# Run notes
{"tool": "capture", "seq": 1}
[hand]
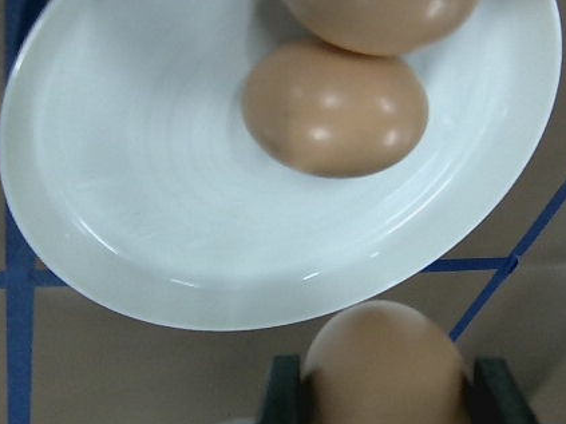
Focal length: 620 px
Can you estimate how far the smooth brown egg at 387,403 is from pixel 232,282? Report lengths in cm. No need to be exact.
approximately 13cm
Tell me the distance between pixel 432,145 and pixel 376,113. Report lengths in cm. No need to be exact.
approximately 7cm
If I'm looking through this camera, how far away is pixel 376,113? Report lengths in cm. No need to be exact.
approximately 17cm
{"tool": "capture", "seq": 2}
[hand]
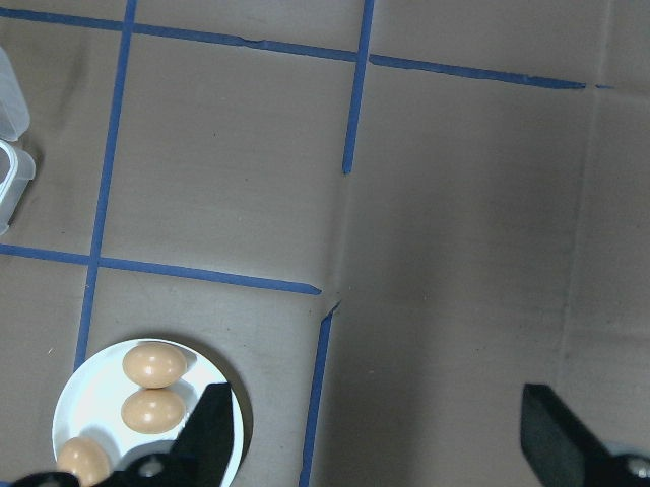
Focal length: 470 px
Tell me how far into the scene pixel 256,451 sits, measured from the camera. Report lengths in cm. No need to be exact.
approximately 46cm
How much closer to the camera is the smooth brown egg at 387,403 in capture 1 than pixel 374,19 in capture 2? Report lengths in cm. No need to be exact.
33cm
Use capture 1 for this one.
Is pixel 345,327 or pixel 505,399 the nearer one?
pixel 505,399
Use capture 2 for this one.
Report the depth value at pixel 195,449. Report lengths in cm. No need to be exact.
approximately 11cm
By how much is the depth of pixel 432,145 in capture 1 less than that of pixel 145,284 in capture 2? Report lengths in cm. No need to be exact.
23cm
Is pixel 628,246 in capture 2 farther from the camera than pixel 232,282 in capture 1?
yes
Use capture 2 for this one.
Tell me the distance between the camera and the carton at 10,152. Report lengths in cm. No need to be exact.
approximately 44cm
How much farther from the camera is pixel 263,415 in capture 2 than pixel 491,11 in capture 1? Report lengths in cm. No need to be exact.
27cm
